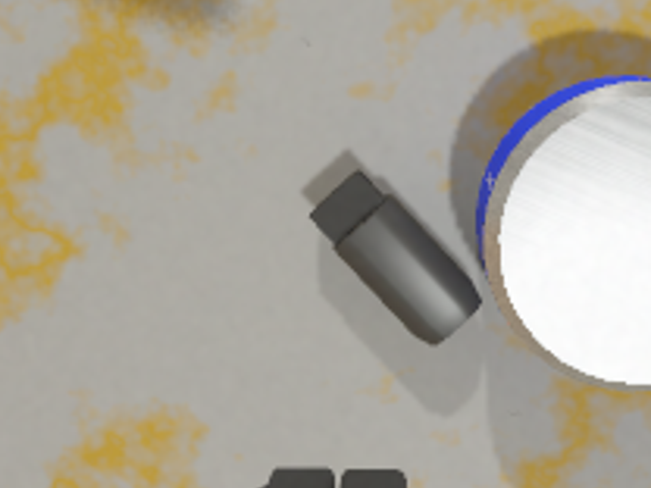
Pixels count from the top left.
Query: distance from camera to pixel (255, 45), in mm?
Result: About 263 millimetres from the camera.
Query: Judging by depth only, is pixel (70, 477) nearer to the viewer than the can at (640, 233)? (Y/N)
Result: N
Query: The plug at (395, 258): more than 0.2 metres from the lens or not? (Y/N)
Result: Y
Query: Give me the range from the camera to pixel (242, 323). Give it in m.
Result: Roughly 0.284 metres from the viewpoint.
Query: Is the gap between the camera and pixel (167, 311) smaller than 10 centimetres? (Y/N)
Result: N
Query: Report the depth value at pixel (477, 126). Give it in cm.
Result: Somewhere near 26.2 centimetres.
